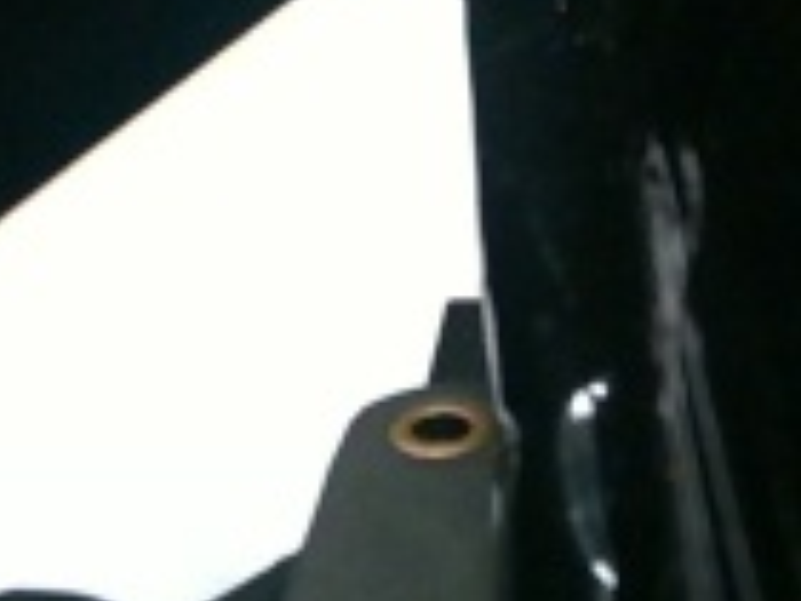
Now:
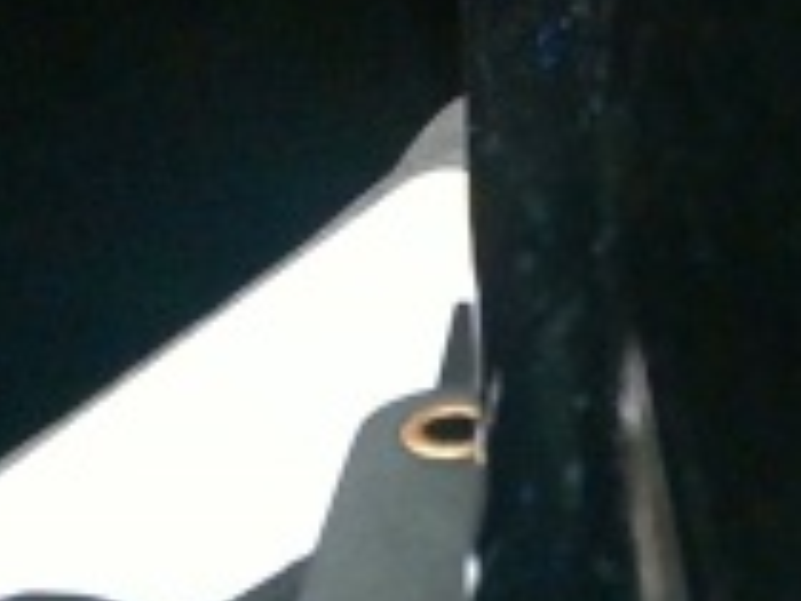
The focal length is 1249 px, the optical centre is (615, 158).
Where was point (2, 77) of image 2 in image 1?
out of view
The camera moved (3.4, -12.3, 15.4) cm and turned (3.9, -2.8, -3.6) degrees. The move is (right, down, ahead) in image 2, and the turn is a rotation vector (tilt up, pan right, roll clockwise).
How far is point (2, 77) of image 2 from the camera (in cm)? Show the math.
In image 1: out of view, so can't triangulate
Depth ≈ 114.1 cm
